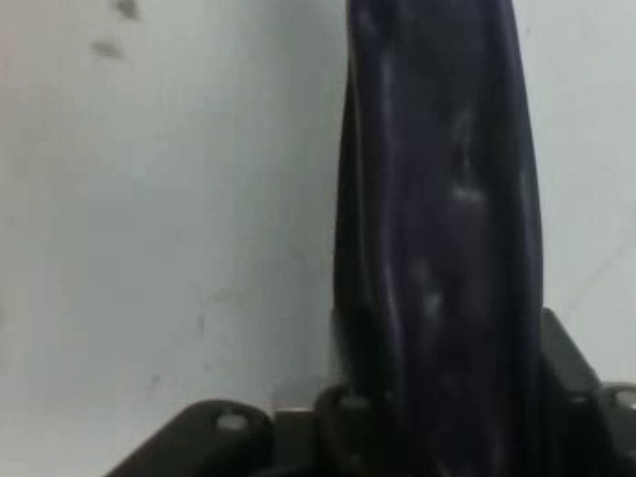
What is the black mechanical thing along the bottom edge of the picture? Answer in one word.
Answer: Gripper
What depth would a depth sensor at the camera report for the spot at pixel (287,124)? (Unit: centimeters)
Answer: The spot at pixel (287,124) has a depth from the camera of 26.0 centimeters.
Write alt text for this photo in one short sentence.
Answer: A long, shiny, dark purple object is held by a black gripper in front of a pale, smudged surface.
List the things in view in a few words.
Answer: Shiny dark purple object, black gripper, pale surface
